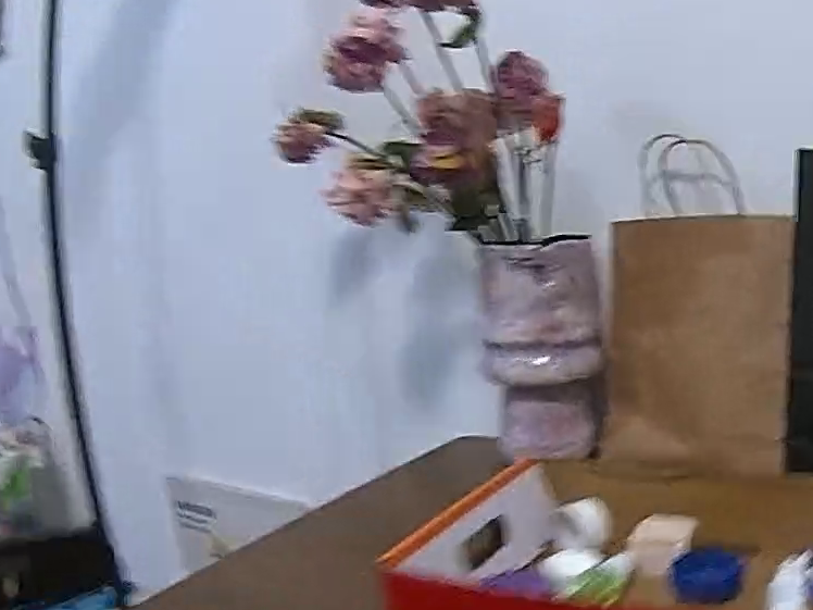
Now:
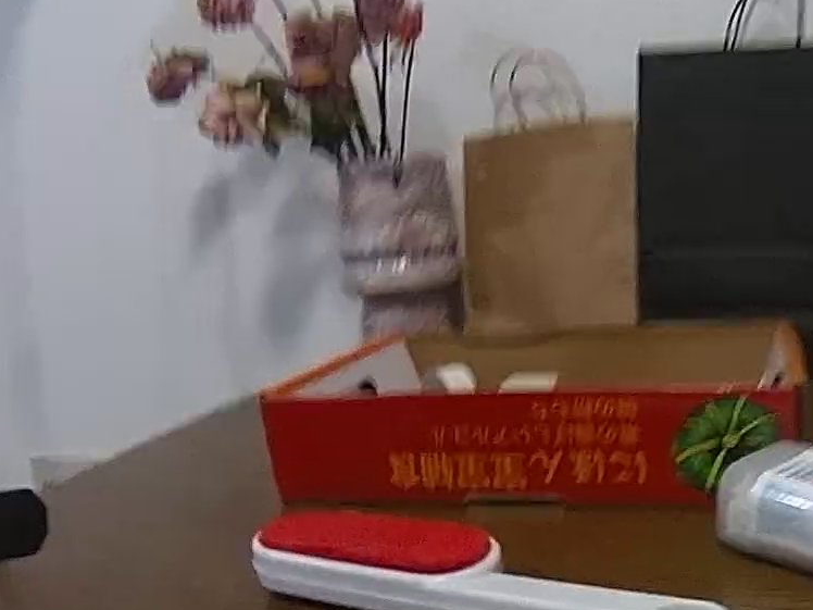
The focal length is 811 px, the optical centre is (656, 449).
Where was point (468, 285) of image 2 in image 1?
[613, 378]
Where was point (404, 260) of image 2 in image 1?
[545, 353]
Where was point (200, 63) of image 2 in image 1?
[331, 125]
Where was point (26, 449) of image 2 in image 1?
[160, 466]
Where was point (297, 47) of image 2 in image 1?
[430, 129]
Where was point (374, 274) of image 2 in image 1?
[513, 365]
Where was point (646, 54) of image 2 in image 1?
[807, 151]
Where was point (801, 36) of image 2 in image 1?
out of view
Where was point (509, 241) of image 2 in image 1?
[655, 339]
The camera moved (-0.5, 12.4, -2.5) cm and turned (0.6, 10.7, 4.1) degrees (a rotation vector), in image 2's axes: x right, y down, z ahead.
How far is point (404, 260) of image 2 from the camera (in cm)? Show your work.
In image 1: (545, 353)
Lens distortion: too large to triangulate
Depth by eye ≈ 81.0 cm
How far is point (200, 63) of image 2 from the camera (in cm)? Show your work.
In image 1: (331, 125)
Lens distortion: too large to triangulate
Depth by eye ≈ 75.6 cm
